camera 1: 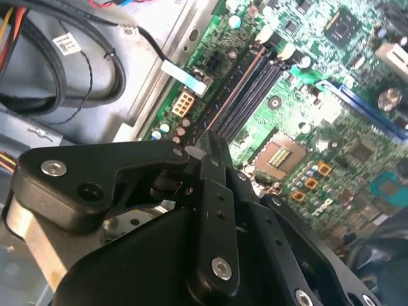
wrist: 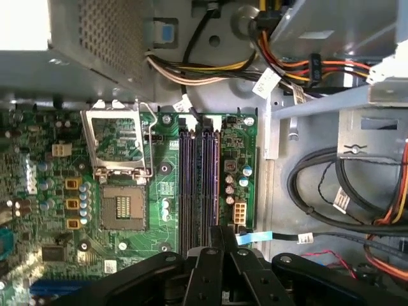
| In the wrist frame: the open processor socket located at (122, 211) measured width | 4 centimetres |
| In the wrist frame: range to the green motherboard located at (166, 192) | 23 centimetres |
